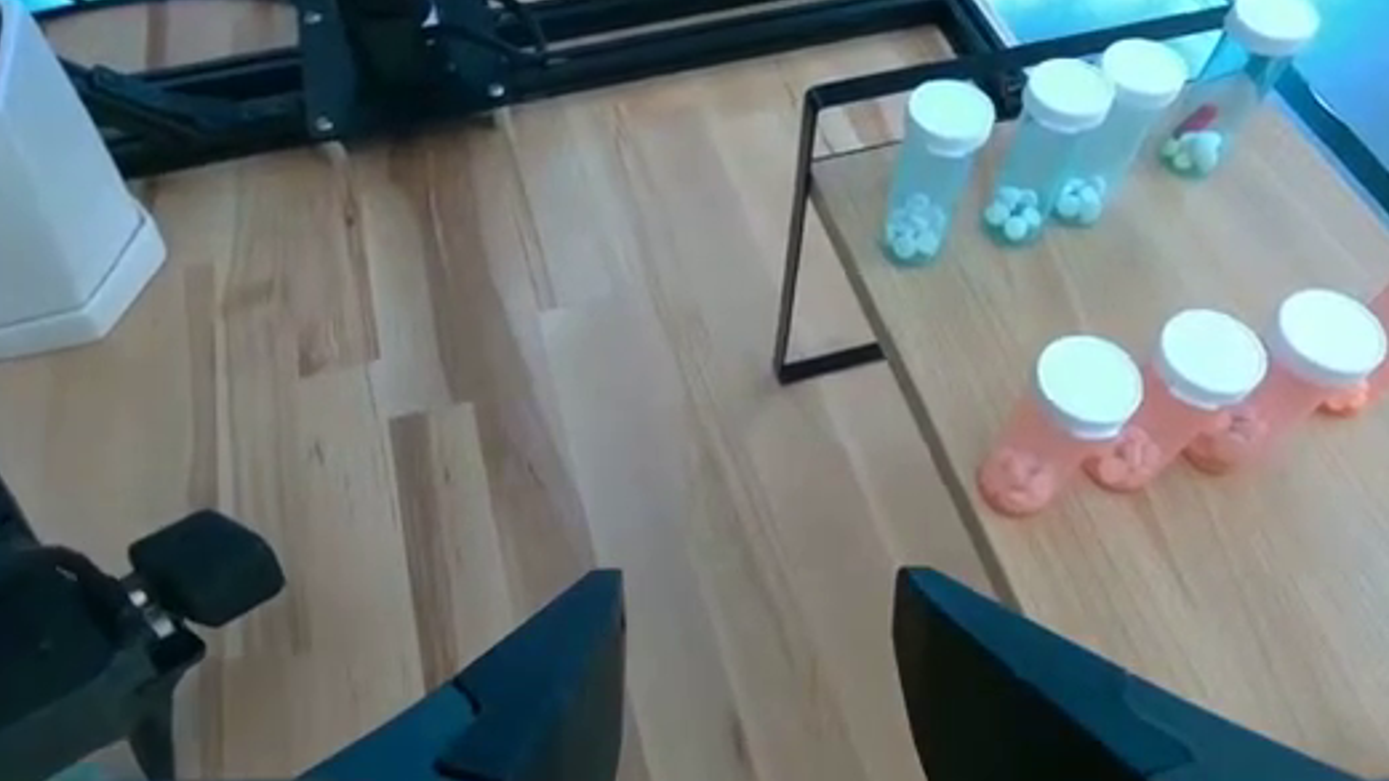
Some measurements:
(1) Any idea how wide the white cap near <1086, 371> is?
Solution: 2.7 centimeters
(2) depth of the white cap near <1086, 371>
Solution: 21.7 centimeters
